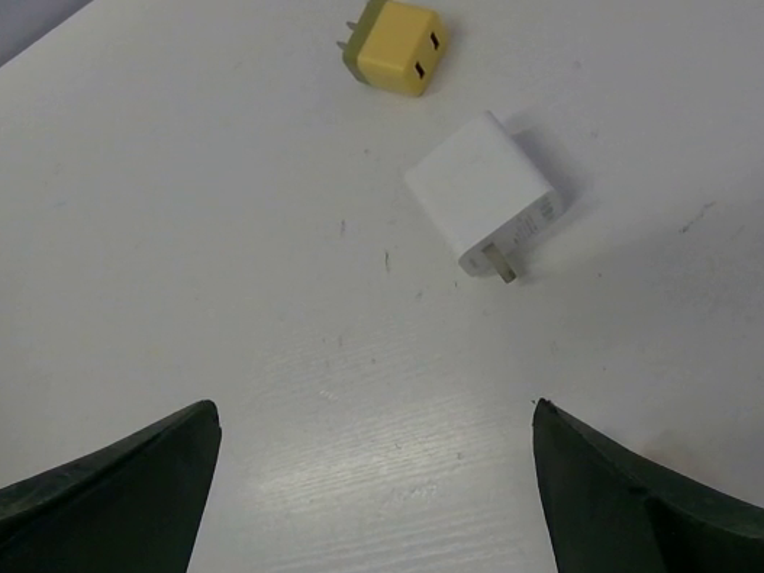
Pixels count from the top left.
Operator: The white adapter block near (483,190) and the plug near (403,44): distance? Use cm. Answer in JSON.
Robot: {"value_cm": 10.3}
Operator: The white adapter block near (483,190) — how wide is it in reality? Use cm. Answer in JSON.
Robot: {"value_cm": 5.2}
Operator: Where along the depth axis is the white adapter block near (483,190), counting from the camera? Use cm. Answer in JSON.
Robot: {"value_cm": 26.3}
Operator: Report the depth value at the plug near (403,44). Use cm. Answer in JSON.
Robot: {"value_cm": 30.1}
